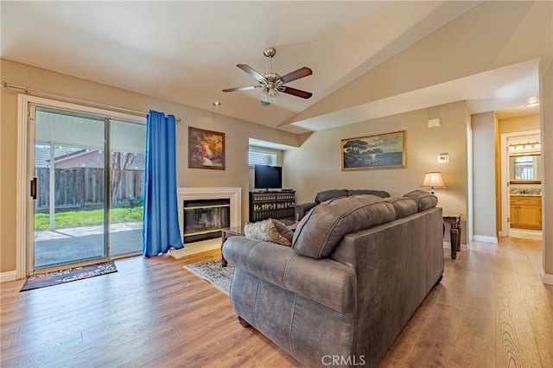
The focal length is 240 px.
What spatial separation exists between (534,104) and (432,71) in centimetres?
242

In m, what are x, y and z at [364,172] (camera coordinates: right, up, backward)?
(1.93, 0.26, -5.25)

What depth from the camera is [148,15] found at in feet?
8.21

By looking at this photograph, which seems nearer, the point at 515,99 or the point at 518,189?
the point at 515,99

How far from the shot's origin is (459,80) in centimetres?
325

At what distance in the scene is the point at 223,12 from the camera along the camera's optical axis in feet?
8.58

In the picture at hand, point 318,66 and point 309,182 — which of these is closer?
point 318,66

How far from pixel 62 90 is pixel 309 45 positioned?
3.32m

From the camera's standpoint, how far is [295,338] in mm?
1372

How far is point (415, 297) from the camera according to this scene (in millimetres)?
1907

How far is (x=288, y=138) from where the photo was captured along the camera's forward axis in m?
6.23

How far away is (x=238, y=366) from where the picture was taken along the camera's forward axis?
4.72ft

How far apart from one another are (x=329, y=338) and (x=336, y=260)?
390mm

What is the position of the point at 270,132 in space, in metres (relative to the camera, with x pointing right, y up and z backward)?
(-0.14, 1.24, -5.77)

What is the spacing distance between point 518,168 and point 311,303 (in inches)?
277

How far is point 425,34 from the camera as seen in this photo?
11.0ft

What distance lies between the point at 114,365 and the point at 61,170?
9.70 feet

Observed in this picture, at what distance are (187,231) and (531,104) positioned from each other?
646 cm

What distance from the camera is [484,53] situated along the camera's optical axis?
9.82 ft

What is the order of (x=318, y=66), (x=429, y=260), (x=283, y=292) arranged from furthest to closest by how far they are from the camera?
(x=318, y=66)
(x=429, y=260)
(x=283, y=292)

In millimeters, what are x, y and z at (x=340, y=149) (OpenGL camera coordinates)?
(1509, 811, -5660)

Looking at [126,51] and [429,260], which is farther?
[126,51]

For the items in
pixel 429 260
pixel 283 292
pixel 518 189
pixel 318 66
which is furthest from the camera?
pixel 518 189
